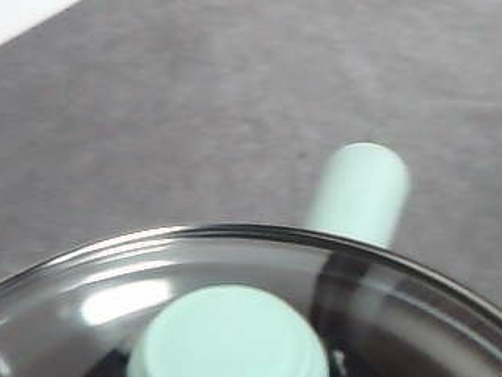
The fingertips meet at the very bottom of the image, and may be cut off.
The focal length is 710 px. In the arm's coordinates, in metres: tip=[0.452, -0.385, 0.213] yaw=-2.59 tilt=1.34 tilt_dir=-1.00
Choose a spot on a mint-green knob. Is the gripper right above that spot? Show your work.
Mint-green knob: at (229, 371)
Going straight down, the gripper lands at: (237, 360)
Offset right in the image ≈ 0.000 m
Offset up in the image ≈ -0.014 m
Image right, in the arm's axes = (cos(yaw), sin(yaw)) = (cos(-2.59), sin(-2.59)) = (-0.852, -0.524)
Image up, in the arm's axes = (-sin(yaw), cos(yaw)) = (0.524, -0.852)
Move = offset right × image right + offset up × image up = 0.000 × (-0.852, -0.524) + (-0.014) × (0.524, -0.852) = (-0.007, 0.012) m
Target = tip + move = (0.452, -0.385) + (-0.007, 0.012) = (0.445, -0.373) m
Distance to move = √((-0.007)² + 0.012²) = 0.014 m
Lined up (within 0.02 m)? 0.014 < 0.02, so yes
